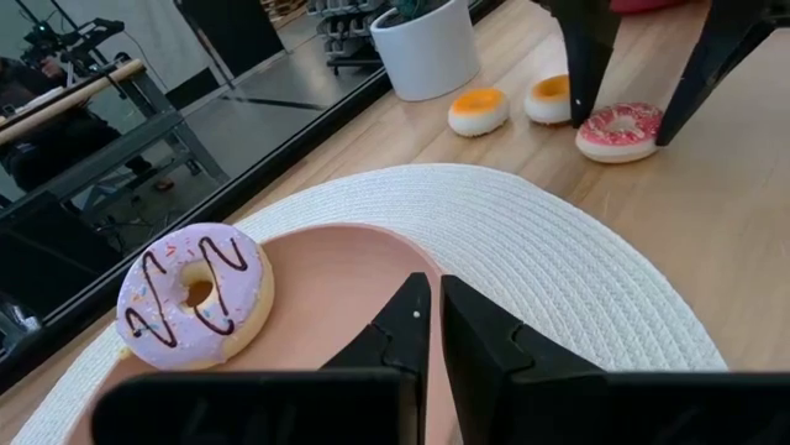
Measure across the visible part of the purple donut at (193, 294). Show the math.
Physical size ≈ 8.1 cm
Edges: (119, 296), (272, 296)
Size in the image = 272 - 119 = 153 px
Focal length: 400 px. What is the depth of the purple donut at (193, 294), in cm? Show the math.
Depth = focal length × physical size / size in the image = 400 × 8.1 / 153 = 21.2 cm
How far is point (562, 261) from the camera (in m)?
0.20
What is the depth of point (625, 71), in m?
0.31
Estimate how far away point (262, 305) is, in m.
0.22
